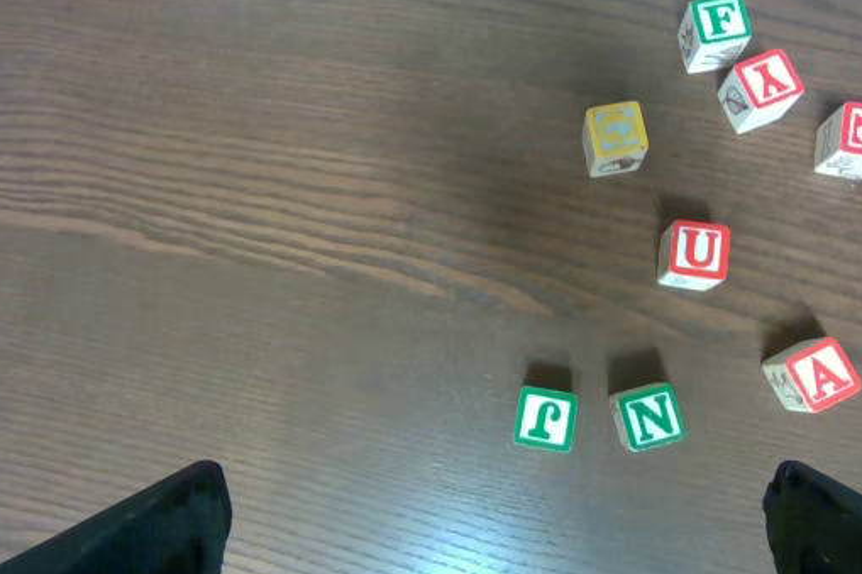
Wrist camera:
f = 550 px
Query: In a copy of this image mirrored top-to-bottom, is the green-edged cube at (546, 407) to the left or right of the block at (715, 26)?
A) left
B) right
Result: A
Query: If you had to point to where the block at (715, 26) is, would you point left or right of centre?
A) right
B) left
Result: A
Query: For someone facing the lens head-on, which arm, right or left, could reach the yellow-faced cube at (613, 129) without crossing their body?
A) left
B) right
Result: A
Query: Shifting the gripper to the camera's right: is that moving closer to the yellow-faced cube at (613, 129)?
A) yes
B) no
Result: A
